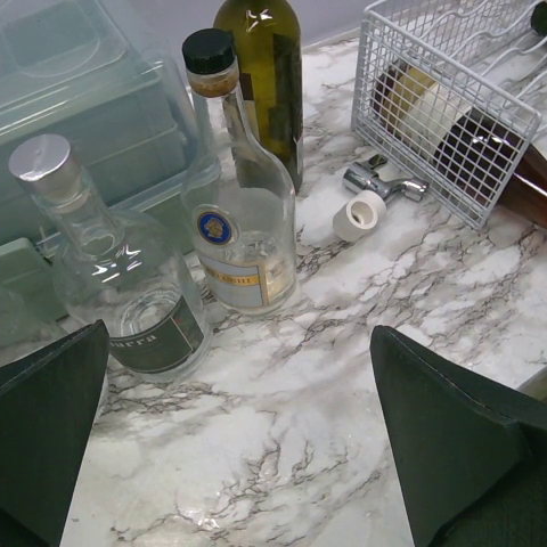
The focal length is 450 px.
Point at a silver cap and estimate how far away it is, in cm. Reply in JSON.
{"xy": [43, 164], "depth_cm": 22.5}
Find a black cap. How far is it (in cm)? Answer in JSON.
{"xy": [207, 50], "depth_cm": 23.7}
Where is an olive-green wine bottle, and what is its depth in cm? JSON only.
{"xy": [263, 27], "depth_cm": 34.4}
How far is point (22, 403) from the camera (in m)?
0.096
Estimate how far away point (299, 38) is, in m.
0.367
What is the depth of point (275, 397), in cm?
39.5
